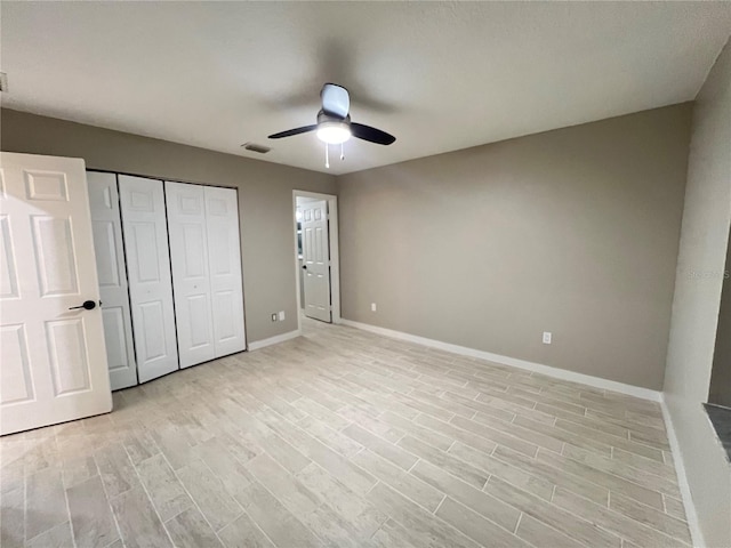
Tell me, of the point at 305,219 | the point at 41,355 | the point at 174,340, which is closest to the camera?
the point at 41,355

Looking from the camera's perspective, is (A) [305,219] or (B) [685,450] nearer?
(B) [685,450]

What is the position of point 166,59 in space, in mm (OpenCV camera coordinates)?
(-1160, -1246, 1702)

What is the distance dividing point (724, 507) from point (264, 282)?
13.4ft

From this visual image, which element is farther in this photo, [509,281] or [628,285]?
[509,281]

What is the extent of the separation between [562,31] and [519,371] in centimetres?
292

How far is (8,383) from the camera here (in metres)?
2.16

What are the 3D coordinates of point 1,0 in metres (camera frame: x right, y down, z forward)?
(-1.56, -1.17, 1.25)

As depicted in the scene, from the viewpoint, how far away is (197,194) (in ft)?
10.9

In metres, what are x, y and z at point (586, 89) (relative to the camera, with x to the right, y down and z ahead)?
(1.57, -1.31, 2.08)

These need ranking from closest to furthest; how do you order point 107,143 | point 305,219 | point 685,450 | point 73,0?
point 73,0 → point 685,450 → point 107,143 → point 305,219

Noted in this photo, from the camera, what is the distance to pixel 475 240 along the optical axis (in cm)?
345

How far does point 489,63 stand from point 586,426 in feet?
8.68

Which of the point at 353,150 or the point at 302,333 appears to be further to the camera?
the point at 302,333

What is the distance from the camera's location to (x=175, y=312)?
324 centimetres

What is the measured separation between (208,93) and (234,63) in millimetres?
490

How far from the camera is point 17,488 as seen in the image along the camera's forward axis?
67.6 inches

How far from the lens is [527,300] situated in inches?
124

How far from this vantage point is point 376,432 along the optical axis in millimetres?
2199

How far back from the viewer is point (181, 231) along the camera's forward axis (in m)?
3.22

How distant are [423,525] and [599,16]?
8.63 feet

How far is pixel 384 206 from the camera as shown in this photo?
4.26m

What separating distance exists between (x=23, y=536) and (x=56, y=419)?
1164 mm
